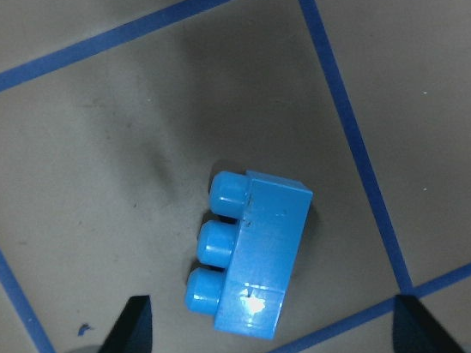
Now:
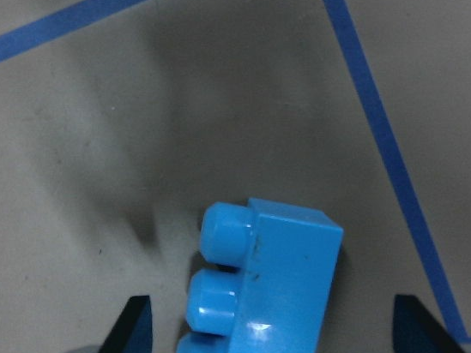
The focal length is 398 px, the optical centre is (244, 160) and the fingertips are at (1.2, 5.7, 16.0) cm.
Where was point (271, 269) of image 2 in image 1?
[260, 220]
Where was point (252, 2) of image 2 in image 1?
[254, 24]
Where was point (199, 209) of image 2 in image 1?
[209, 177]
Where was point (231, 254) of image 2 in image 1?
[231, 209]
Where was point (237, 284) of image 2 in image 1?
[234, 231]
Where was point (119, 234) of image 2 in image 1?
[149, 192]
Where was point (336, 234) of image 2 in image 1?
[308, 195]
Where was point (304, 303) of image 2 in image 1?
[282, 245]
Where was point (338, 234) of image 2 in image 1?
[309, 196]
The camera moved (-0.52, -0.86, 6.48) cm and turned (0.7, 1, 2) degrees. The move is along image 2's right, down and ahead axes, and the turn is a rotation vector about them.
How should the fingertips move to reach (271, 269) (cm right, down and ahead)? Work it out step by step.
Same point in image 1: (260, 220)
Lens distortion: small
Without the rotation = (260, 220) rotated by (-0.7, -1, -2) degrees = (255, 224)
Shift in y = 224 − 269 = -45 px
Pixels from centre = 224 − 160 = 64 px
Depth = (focal length × move down − pixels from centre × move ahead) / shift = (398 × (-0.86) − 64 × 6.48) / (-45) = (-342.28 − 414.72) / (-45) = -757 / (-45) = 16.8 cm
Right of the camera = (x − centre x) × depth / focal length = (271 − 244) × 16.8 / 398 = 1.1 cm
Down from the camera = (y − centre y) × depth / focal length = (269 − 160) × 16.8 / 398 = 4.6 cm
From the fingertips = (right, down, depth) − fingertips = (1.1, 4.6, 16.8) − (1.2, 5.7, 16.0) = (-0.1, -1.1, 0.8) cm
Is that point where the fingertips would close? maybe
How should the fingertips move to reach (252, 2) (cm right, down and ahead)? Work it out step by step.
Same point in image 1: (254, 24)
Lens distortion: small
Without the rotation = (254, 24) rotated by (-0.7, -1, -2) degrees = (242, 29)
Shift in y = 29 − 2 = 27 px
Pixels from centre = 29 − 160 = -131 px
Depth = (focal length × move down − pixels from centre × move ahead) / shift = (398 × (-0.86) − (-131) × 6.48) / 27 = (-342.28 − (-848.88)) / 27 = 506.6 / 27 = 18.8 cm
Right of the camera = (x − centre x) × depth / focal length = (252 − 244) × 18.8 / 398 = 0.4 cm
Down from the camera = (y − centre y) × depth / focal length = (2 − 160) × 18.8 / 398 = -7.5 cm
From the fingertips = (right, down, depth) − fingertips = (0.4, -7.5, 18.8) − (1.2, 5.7, 16.0) = (-0.8, -13.2, 2.8) cm
Is that point where the fingertips would close? no
